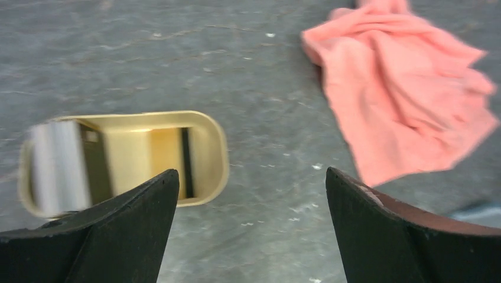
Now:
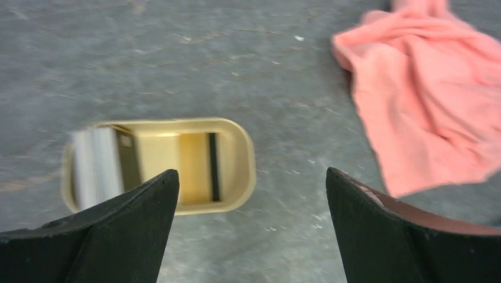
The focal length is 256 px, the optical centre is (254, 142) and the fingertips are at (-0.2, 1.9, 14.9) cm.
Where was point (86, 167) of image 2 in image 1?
[46, 165]
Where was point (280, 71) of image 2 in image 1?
[252, 66]
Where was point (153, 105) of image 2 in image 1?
[121, 101]
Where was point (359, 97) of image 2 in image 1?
[330, 90]
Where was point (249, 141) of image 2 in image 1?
[223, 136]
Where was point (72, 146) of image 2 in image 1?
[31, 142]
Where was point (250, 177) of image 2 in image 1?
[223, 172]
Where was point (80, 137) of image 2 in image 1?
[40, 132]
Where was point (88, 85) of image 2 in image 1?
[51, 82]
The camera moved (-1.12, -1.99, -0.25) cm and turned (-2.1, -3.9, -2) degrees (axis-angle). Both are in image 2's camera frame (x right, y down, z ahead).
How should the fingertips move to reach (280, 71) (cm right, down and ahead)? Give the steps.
In image 1: (252, 66)
Lens distortion: small
With the camera's turn undone = (252, 66) rotated by (2.1, 3.9, 2) degrees = (272, 56)
Disparity in y = 56 - 71 = -15 px
Pixels from centre = 56 - 142 = -86 px
Depth = (focal length * move down - pixels from centre * move ahead) / disparity = (256 * (-1.99) - (-86) * (-0.25)) / (-15) = (-509.44 - 21.5) / (-15) = -530.94 / (-15) = 35.4 cm
Right of the camera = (x - centre x) * depth / focal length = (280 - 254) * 35.4 / 256 = 3.6 cm
Down from the camera = (y - centre y) * depth / focal length = (71 - 142) * 35.4 / 256 = -9.8 cm
From the fingertips = (right, down, depth) - fingertips = (3.6, -9.8, 35.4) - (-0.2, 1.9, 14.9) = (3.8, -11.7, 20.5) cm
Between the fingers? no
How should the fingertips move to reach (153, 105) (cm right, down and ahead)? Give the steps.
In image 1: (121, 101)
Lens distortion: small
With the camera's turn undone = (121, 101) rotated by (2.1, 3.9, 2) degrees = (143, 89)
Disparity in y = 89 - 105 = -16 px
Pixels from centre = 89 - 142 = -53 px
Depth = (focal length * move down - pixels from centre * move ahead) / disparity = (256 * (-1.99) - (-53) * (-0.25)) / (-16) = (-509.44 - 13.25) / (-16) = -522.69 / (-16) = 32.7 cm
Right of the camera = (x - centre x) * depth / focal length = (153 - 254) * 32.7 / 256 = -12.9 cm
Down from the camera = (y - centre y) * depth / focal length = (105 - 142) * 32.7 / 256 = -4.7 cm
From the fingertips = (right, down, depth) - fingertips = (-12.9, -4.7, 32.7) - (-0.2, 1.9, 14.9) = (-12.7, -6.6, 17.8) cm
Between the fingers? no
